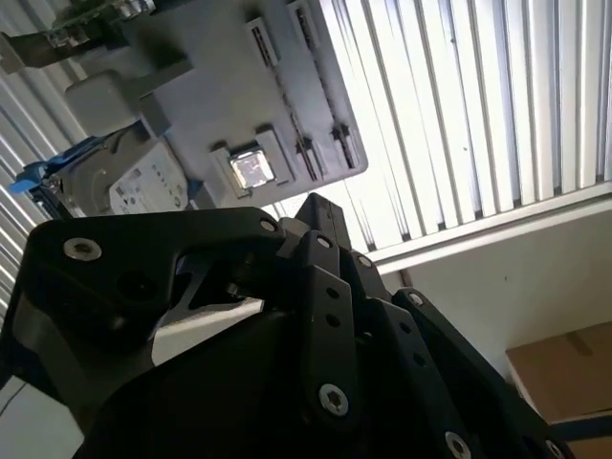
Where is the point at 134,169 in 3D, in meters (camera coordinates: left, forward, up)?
(0.132, 0.290, 0.046)

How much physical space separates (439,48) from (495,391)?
30.6cm

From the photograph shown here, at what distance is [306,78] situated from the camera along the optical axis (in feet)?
1.05

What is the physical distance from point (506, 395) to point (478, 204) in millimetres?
343

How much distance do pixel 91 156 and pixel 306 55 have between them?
0.18 meters

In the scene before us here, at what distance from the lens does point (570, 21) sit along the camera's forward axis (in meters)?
0.30

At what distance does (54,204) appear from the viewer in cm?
22.3

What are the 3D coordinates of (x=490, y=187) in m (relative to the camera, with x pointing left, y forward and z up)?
(-0.187, 0.381, 0.042)

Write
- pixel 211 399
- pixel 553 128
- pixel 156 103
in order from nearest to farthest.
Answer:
1. pixel 211 399
2. pixel 156 103
3. pixel 553 128

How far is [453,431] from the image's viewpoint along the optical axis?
0.07 meters

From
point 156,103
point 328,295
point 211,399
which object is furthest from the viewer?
point 156,103

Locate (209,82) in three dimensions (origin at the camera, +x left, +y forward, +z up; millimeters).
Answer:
(82, 324, 126)

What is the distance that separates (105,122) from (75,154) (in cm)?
4.9

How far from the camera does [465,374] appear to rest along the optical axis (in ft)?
0.30

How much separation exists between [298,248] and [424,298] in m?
0.04

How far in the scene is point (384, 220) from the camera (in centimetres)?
40.4

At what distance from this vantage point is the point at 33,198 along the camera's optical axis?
0.22 m

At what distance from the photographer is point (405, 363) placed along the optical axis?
0.08 m

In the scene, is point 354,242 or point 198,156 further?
point 354,242

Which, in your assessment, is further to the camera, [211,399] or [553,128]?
[553,128]

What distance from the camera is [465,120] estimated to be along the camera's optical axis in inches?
13.68

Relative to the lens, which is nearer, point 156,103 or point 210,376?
point 210,376

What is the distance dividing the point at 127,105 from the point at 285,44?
15.4 centimetres
